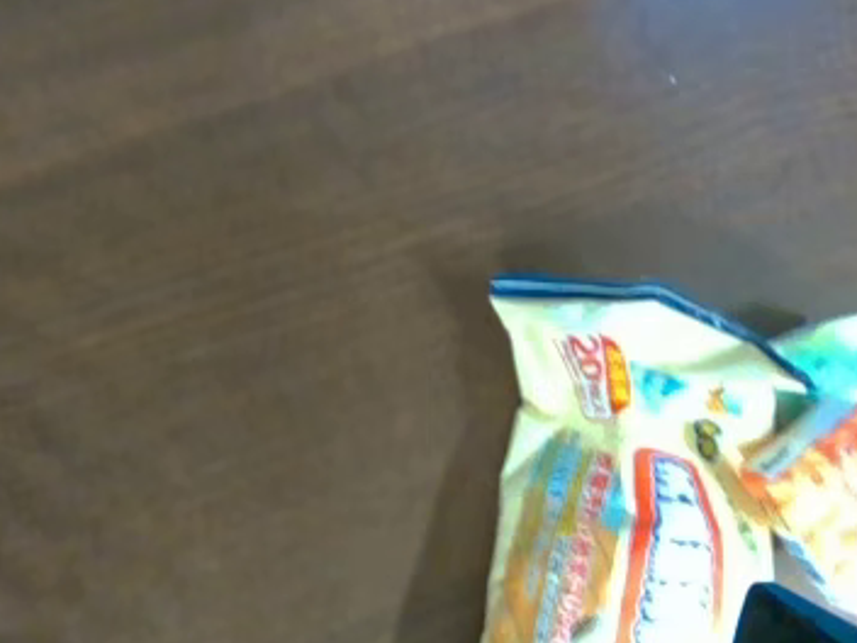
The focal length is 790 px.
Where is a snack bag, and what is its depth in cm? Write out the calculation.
Location: (631, 558)
Opposite edges: (498, 531), (767, 552)
Span in pixels = √((767 - 498)² + (552 - 531)²) = 270 px
Physical span ≈ 11.0 cm
Depth = focal length · physical span / span in pixels = 790 · 11.0 / 270 = 32.2 cm
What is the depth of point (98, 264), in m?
0.348
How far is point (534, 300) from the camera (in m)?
0.328
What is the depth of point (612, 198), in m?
0.367
